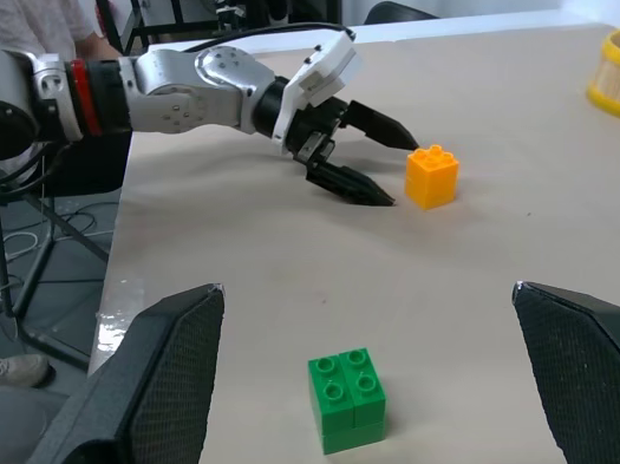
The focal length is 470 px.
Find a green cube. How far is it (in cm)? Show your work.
Location: (350, 399)
Opposite edges: (339, 355), (359, 445)
Size in the image = √((359 - 339)² + (445 - 355)²) = 92 px
Real size ≈ 4.3 cm
Distance from the camera = focal length · real size / size in the image = 470 · 4.3 / 92 = 22.0 cm
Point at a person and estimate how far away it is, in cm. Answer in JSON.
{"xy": [12, 1], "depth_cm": 82.1}
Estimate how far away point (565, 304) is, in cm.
8.3
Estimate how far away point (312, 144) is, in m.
0.382
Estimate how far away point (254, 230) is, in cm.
36.7
